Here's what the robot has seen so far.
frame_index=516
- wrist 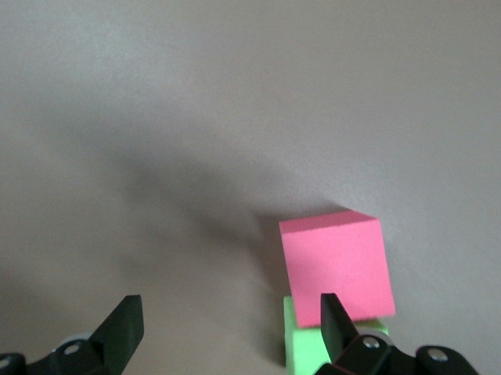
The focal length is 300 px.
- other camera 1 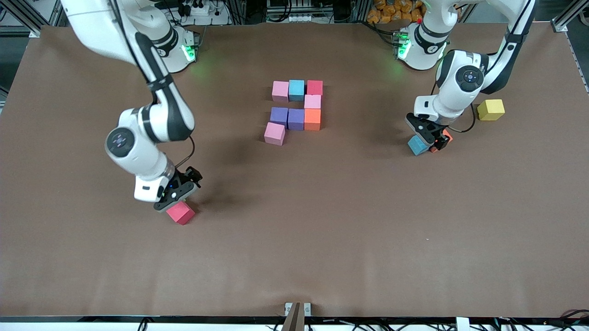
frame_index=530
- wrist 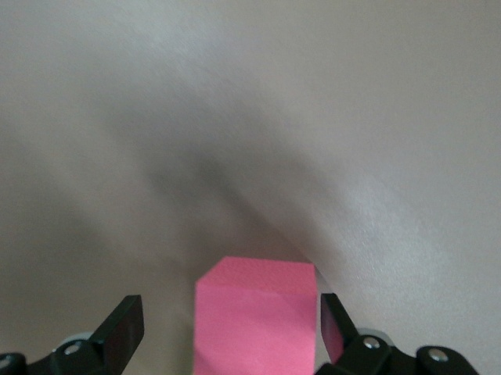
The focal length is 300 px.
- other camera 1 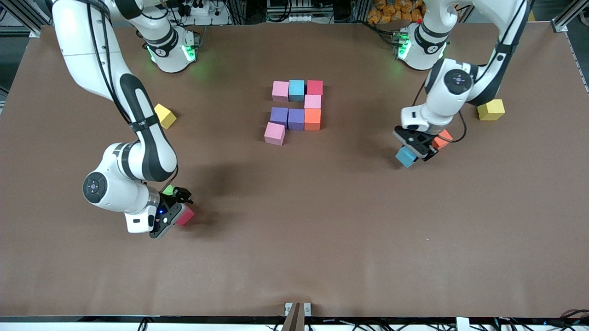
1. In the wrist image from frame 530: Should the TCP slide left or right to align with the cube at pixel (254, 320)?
right
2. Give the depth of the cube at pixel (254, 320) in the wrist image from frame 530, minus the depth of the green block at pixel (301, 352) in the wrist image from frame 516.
-3.6 centimeters
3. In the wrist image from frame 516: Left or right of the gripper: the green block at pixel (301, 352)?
right
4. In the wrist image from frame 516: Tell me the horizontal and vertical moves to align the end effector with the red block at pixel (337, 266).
right by 6.4 centimeters and up by 0.8 centimeters
